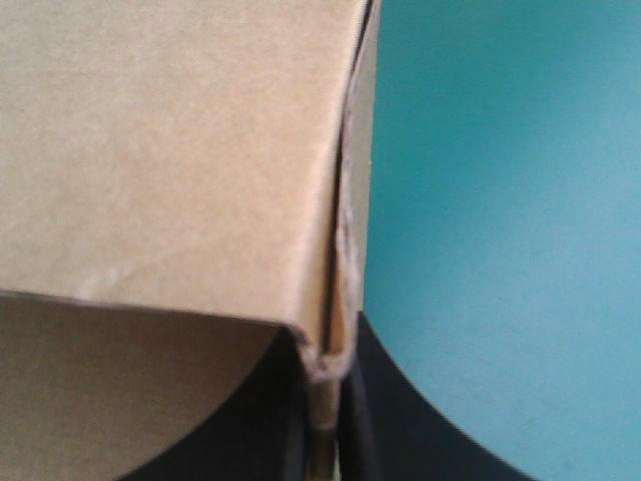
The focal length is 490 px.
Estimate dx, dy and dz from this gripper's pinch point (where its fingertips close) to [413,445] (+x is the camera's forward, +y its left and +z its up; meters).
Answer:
(-0.054, -0.011, 0.001)

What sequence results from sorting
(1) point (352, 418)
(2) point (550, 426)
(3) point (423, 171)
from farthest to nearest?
(3) point (423, 171) > (2) point (550, 426) > (1) point (352, 418)

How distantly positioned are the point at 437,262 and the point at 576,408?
9.2cm

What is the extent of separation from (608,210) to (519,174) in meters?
0.049

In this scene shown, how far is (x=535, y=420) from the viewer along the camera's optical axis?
0.747ft

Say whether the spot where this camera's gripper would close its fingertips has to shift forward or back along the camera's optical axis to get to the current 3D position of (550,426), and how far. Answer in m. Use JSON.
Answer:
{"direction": "forward", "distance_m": 0.103}

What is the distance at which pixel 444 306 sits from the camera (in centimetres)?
25.7

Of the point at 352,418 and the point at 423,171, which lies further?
the point at 423,171

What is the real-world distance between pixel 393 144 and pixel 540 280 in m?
0.115

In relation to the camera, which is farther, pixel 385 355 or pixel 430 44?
pixel 430 44

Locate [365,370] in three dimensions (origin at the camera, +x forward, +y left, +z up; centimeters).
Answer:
(9.0, -0.8, -2.8)

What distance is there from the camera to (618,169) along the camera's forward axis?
281 millimetres

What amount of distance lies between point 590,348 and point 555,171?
0.101 metres

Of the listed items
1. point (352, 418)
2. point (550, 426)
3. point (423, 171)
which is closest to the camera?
point (352, 418)

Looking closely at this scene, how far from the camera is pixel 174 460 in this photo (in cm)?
6.2

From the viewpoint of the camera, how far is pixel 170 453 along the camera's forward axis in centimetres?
6.4

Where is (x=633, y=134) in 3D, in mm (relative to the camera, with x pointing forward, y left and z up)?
(290, -183, 48)

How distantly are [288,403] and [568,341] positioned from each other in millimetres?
207

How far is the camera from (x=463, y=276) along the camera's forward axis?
0.264 meters

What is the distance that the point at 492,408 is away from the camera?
0.764 feet

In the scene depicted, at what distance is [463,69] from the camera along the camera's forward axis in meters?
0.331

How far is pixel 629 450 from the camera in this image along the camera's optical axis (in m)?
0.216

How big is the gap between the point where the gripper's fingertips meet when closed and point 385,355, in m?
0.028

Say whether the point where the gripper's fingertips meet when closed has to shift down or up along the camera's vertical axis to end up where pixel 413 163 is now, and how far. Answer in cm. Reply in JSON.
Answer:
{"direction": "up", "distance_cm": 6.5}

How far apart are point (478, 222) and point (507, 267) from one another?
0.029 metres

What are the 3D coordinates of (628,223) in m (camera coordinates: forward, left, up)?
(0.265, -0.164, -0.004)
